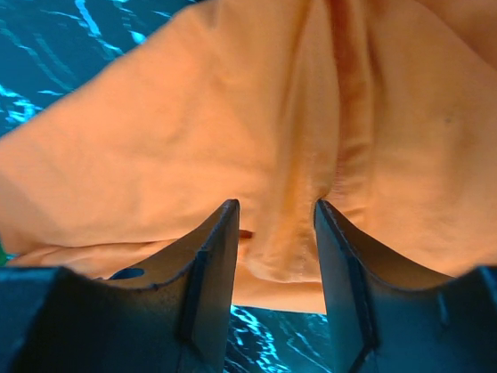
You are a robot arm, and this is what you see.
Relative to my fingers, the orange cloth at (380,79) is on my right.
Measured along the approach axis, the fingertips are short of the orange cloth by 2.6 cm.
